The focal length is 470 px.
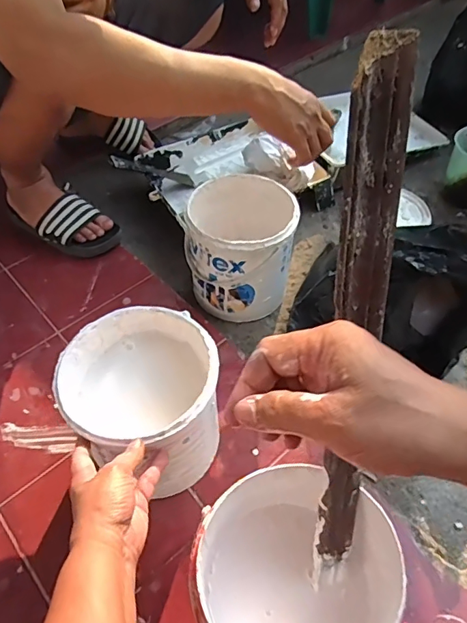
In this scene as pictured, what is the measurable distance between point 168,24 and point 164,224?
1.248 ft

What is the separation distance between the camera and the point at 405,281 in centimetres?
65.9

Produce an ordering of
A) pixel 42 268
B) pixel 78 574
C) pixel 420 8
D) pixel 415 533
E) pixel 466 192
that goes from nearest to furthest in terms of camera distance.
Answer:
pixel 78 574, pixel 415 533, pixel 42 268, pixel 466 192, pixel 420 8

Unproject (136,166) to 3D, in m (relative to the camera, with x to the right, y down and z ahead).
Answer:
(-0.200, -0.300, 0.969)

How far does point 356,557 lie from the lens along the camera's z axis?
48.6cm

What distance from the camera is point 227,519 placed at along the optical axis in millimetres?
524

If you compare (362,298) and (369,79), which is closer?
(369,79)

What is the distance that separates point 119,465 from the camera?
0.412m

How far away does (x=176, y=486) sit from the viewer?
611 mm

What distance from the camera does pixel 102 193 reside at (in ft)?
3.436

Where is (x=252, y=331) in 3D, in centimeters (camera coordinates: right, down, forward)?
(3.3, 3.5, 81.9)

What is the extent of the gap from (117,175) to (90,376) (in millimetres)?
621

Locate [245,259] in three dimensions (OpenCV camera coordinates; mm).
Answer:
(18, -79, 711)

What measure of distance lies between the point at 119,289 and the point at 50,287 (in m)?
0.124

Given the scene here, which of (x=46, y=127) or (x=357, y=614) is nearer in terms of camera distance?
(x=357, y=614)

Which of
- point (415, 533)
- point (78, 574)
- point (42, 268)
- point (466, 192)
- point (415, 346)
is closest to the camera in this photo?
point (78, 574)

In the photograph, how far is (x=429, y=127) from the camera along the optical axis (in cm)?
113.4

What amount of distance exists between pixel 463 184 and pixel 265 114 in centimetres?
57.9

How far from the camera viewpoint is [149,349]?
60.0cm

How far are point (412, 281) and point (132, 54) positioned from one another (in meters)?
0.455

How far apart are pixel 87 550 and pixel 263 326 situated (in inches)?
20.66

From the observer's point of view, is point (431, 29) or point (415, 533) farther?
point (431, 29)

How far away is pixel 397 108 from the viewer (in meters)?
0.288
